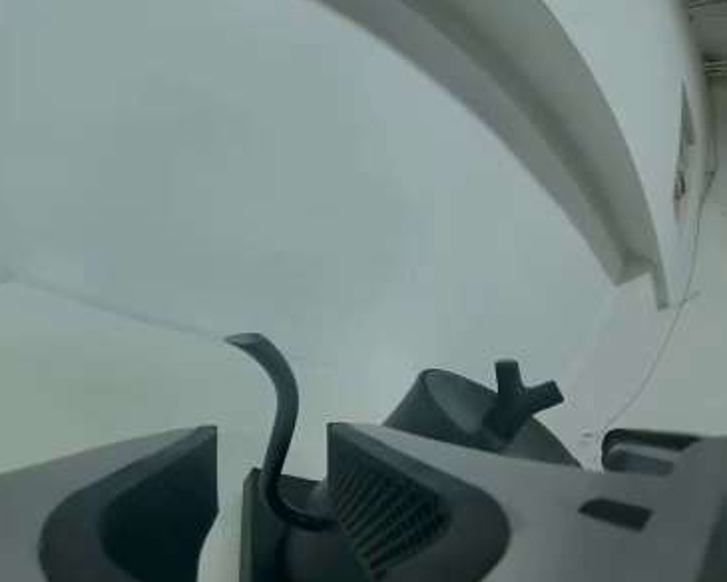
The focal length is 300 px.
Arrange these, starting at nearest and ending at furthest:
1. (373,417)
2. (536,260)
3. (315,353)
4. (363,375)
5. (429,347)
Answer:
(373,417)
(315,353)
(363,375)
(429,347)
(536,260)

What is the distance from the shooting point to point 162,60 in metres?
0.270

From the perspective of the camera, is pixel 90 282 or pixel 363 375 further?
pixel 363 375

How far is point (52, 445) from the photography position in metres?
0.136

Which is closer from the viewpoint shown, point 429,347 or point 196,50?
point 196,50

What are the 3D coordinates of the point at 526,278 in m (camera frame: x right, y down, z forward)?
(0.427, -0.032, 0.786)

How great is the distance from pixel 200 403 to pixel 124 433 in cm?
10.0

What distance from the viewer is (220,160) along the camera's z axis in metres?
0.355

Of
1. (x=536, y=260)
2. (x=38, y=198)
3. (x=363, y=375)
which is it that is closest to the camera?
(x=38, y=198)

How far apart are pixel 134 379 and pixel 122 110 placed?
34.4 cm

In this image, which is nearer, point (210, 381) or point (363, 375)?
point (210, 381)

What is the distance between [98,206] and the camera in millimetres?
289

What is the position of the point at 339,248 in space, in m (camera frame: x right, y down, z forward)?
(-0.038, -0.070, 0.492)

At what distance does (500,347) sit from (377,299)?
18.45 inches

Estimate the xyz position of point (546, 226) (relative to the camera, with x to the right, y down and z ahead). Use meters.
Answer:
(0.481, -0.161, 0.765)

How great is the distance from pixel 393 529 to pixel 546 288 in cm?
93.8

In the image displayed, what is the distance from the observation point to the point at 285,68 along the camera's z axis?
0.356 meters

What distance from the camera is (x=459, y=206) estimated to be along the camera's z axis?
1.933 feet

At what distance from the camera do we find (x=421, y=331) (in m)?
0.656

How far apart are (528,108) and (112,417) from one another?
0.897 metres

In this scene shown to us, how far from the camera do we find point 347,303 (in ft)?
1.769

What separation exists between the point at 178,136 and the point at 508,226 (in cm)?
67.8

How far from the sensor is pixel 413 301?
0.614 meters
